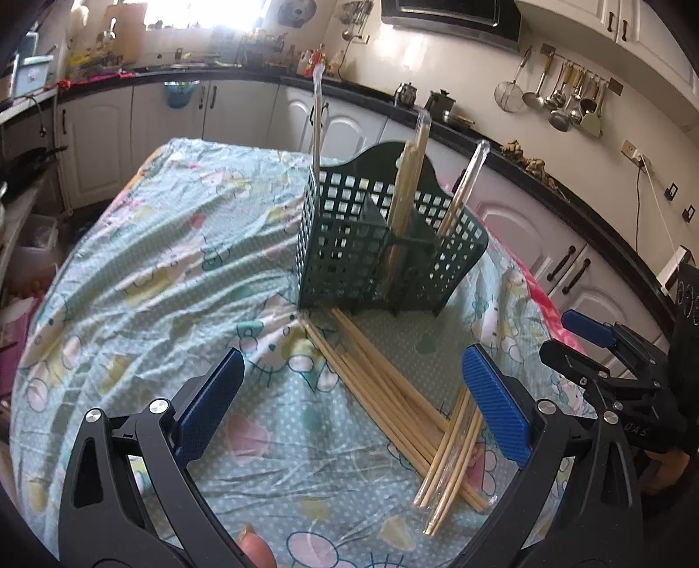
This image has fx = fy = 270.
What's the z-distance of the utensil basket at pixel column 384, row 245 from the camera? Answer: About 22.2 centimeters.
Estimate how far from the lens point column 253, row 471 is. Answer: 13.8 centimeters from the camera.
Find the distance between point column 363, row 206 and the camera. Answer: The depth is 26.8 centimeters.
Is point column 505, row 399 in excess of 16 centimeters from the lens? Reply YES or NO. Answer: NO
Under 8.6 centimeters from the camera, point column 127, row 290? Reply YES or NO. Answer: NO
